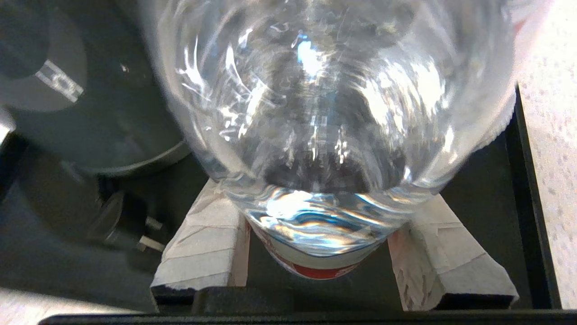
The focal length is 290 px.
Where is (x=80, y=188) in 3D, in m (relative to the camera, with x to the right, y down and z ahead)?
(-0.159, 0.019, 0.219)

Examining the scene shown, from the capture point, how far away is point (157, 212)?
20.6cm

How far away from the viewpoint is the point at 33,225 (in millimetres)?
211

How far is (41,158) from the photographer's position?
9.14 inches

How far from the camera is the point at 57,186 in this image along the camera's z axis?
0.22 metres

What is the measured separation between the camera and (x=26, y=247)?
0.676 ft

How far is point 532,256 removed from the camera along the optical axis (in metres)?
0.17

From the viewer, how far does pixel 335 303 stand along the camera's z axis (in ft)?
0.58

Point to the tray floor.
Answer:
(488, 185)

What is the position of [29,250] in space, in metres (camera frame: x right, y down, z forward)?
(-0.185, 0.062, 0.205)

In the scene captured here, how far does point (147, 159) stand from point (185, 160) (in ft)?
0.09

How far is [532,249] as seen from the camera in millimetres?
169
